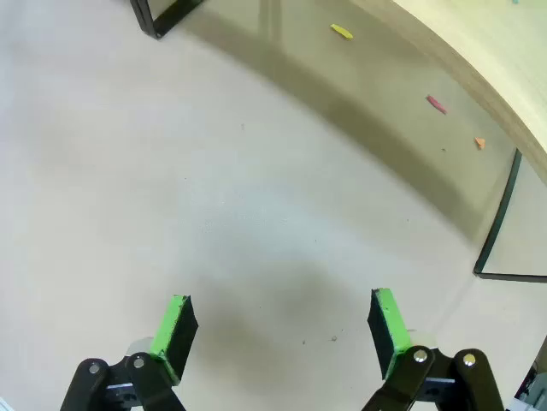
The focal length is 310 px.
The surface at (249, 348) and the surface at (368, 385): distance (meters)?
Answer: 0.116 meters
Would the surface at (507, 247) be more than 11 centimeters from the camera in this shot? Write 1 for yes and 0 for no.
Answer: 1
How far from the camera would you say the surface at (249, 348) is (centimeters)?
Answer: 23.5 centimeters
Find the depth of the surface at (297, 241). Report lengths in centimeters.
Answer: 24.7 centimeters
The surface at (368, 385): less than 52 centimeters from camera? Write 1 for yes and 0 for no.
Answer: 1
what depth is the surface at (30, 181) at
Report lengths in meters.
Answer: 0.226 meters
